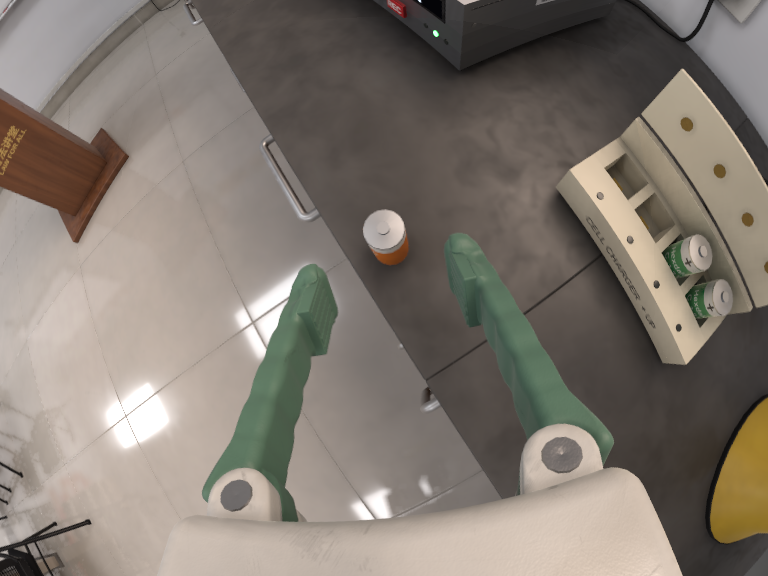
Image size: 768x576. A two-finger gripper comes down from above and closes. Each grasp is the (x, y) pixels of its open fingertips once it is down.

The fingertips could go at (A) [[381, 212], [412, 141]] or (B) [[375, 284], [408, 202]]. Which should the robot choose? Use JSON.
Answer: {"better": "B", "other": "finger_hits_object"}

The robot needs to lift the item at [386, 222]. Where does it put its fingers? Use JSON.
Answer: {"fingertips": [[356, 254], [420, 228]]}

